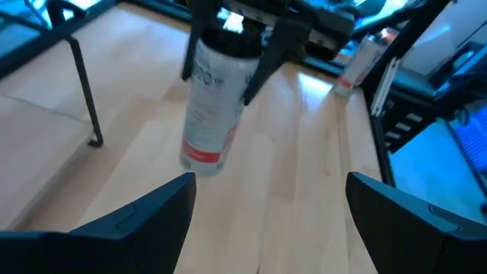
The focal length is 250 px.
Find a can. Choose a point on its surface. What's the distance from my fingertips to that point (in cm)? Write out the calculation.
Where the fingertips would meet: pixel (268, 182), depth ≈ 11.0 cm
Can: pixel (227, 54), depth ≈ 20.5 cm
Ahead = object depth − fingertip depth = 20.5 − 11.0 = 9.5 cm
Right of the fingertips ≈ -2.6 cm
Down from the fingertips ≈ -9.0 cm
Distance = √(ahead² + right² + down²) = √(9.5² + (-2.6)² + (-9.0)²) = 13.3 cm
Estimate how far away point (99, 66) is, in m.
0.484
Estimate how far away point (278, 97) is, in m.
0.578
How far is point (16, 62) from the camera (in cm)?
42.4
